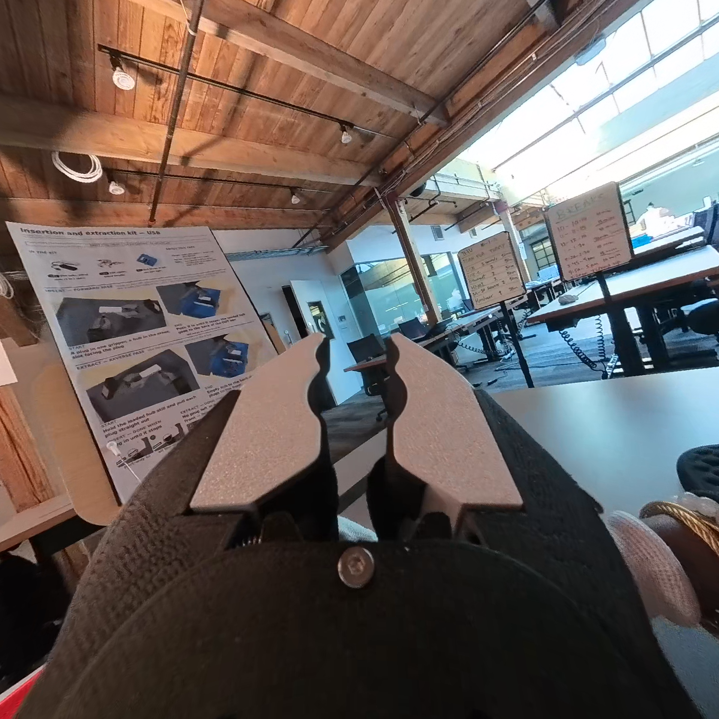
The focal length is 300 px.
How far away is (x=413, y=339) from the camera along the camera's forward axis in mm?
3110

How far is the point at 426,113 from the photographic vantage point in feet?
10.984

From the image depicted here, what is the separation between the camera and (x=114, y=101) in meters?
2.434

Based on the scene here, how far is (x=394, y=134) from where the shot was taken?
13.556ft

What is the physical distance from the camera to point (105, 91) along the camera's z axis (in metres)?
2.334

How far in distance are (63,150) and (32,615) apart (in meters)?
3.035

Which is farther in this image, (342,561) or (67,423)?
(67,423)

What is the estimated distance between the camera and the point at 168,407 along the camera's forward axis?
44.3cm

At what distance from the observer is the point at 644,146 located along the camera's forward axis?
15.806ft

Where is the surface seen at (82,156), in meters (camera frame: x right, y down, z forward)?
(-2.350, -1.718, 2.556)

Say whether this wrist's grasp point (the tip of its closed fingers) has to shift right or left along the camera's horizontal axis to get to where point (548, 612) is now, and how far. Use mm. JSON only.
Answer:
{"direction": "right", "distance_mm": 28}

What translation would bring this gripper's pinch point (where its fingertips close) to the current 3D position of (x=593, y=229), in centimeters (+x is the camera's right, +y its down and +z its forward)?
(94.9, -51.8, 108.0)

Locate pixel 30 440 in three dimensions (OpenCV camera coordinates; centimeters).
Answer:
(-203.7, 50.0, 187.0)

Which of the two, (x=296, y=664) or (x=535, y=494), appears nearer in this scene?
(x=296, y=664)

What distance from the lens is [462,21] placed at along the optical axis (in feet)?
9.405

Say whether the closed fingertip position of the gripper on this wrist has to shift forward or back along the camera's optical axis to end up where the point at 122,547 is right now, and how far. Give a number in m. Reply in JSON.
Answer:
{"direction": "back", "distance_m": 0.088}

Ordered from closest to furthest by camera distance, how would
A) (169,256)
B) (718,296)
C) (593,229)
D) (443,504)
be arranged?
(443,504) < (169,256) < (593,229) < (718,296)

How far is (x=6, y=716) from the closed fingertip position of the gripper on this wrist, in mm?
434

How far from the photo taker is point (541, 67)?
125.50 inches

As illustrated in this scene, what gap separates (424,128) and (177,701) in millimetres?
5281

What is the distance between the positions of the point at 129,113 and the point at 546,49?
13.339 feet

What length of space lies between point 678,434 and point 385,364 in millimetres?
2425

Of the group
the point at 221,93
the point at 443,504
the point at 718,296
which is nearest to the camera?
the point at 443,504

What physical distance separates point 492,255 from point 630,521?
1.513 metres

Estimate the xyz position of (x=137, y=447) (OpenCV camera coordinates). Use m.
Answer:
(-0.300, 0.118, 0.407)

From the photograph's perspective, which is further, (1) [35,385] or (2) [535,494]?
(1) [35,385]

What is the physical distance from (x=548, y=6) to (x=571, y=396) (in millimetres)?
4111
